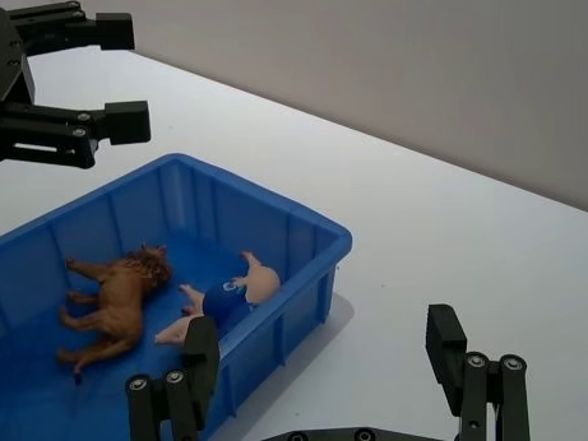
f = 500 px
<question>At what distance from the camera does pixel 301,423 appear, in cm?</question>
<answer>Close to 30.6cm.</answer>
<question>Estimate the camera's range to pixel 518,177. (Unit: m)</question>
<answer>It's 0.523m away.</answer>
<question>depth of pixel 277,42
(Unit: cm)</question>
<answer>Maybe 63.0cm.</answer>
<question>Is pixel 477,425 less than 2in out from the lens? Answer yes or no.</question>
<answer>No.</answer>
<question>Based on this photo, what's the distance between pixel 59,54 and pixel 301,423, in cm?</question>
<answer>I'd say 71.2cm.</answer>
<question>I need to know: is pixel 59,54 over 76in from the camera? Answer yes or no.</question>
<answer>No.</answer>
